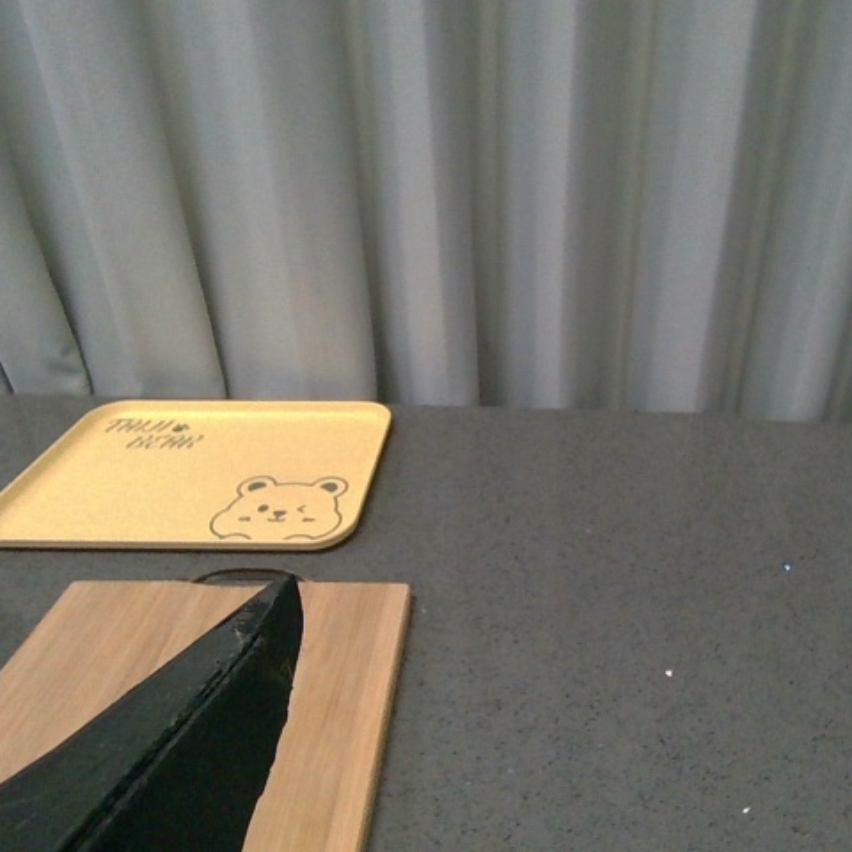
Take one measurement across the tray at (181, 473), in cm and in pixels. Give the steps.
Physical size ≈ 31.8 cm
Edge pixels: (20, 474), (374, 477)
Apparent size = √((374 - 20)² + (477 - 474)²) = 354 px
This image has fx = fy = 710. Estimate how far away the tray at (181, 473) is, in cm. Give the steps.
Distance = focal length × physical size / apparent size = 710 × 31.8 / 354 = 63.8 cm
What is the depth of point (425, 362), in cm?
75.3
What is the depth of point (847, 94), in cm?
60.3
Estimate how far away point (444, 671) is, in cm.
44.4
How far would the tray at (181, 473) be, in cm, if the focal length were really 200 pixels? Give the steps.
Distance = focal length × physical size / apparent size = 200 × 31.8 / 354 = 18.0 cm
